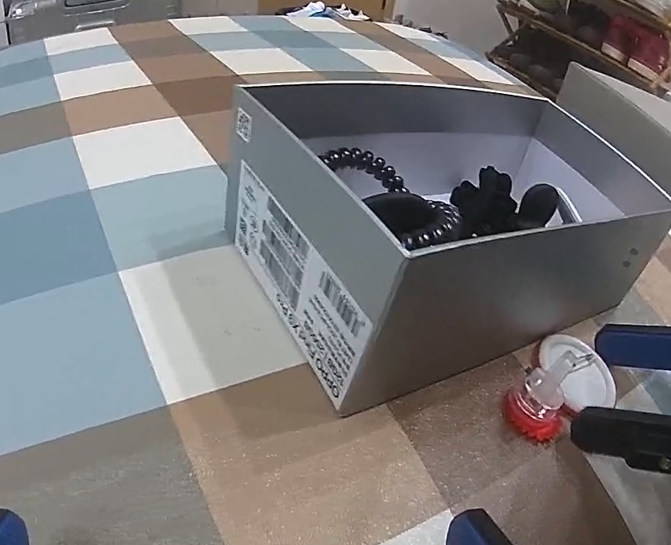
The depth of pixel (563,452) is 6 in.
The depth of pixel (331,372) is 6 in.
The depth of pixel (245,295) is 7 in.
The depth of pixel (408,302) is 5 in.
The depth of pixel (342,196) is 5 in.
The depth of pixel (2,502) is 4 in.
